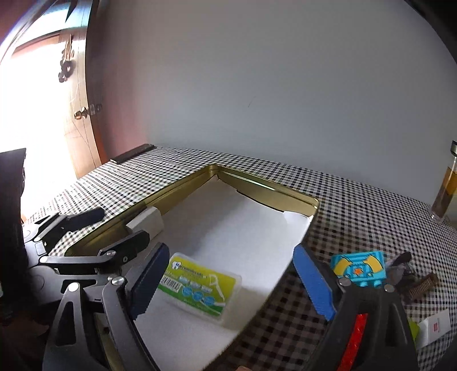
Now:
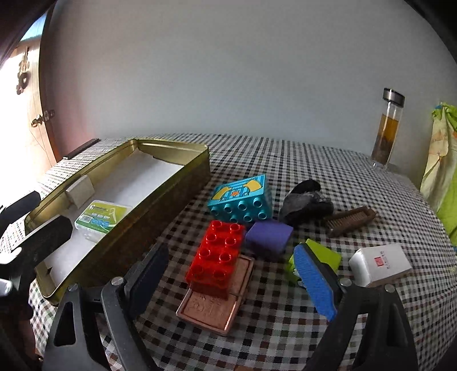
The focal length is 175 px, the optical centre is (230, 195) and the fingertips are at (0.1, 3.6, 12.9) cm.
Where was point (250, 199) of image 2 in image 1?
[373, 281]
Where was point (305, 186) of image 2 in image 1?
[401, 258]
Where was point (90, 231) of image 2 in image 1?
[185, 306]
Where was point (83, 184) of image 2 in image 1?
[151, 219]
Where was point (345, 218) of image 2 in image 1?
[419, 285]
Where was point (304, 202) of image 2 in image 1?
[400, 275]
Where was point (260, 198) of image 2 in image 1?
[382, 281]
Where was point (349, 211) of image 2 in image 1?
[422, 277]
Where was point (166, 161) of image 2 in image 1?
[255, 200]
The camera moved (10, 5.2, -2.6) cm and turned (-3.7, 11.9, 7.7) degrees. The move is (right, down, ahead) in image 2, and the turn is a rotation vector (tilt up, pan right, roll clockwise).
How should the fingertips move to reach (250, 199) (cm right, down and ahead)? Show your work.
Match in image 1: (373, 281)
Lens distortion: too large to triangulate
Estimated depth ≈ 16.6 cm
Right of the camera = (x - centre x) * depth / focal length = (250 - 230) * 16.6 / 175 = 1.9 cm
Down from the camera = (y - centre y) * depth / focal length = (199 - 195) * 16.6 / 175 = 0.4 cm
Offset = (right, down, depth) - fingertips = (1.9, 0.4, 16.6) - (0.1, 3.6, 12.9) = (1.8, -3.2, 3.7) cm
Would the fingertips close on that exact spot? no
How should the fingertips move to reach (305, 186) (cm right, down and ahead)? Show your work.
Match in image 1: (401, 258)
Lens distortion: too large to triangulate
Estimated depth ≈ 19.7 cm
Right of the camera ≈ 9.0 cm
Down from the camera ≈ -1.1 cm
Offset = (right, down, depth) - fingertips = (9.0, -1.1, 19.7) - (0.1, 3.6, 12.9) = (8.9, -4.7, 6.8) cm
Would the fingertips close on that exact spot? no
